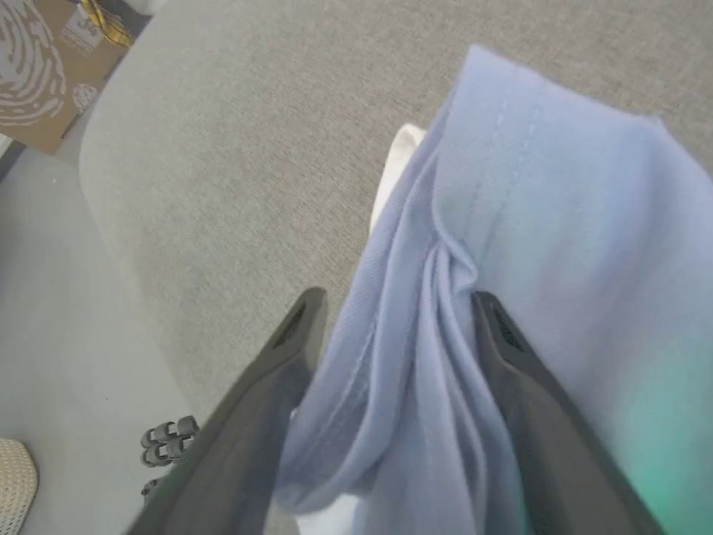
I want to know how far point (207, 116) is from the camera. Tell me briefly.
About 22.2 cm from the camera.
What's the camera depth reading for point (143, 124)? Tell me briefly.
Close to 26.3 cm.
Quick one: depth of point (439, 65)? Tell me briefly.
14.8 cm.
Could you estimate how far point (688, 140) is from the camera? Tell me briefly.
9.7 cm or so.
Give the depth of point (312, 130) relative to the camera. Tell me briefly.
17.5 cm.
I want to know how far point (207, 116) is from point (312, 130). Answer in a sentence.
They're about 8.6 cm apart.
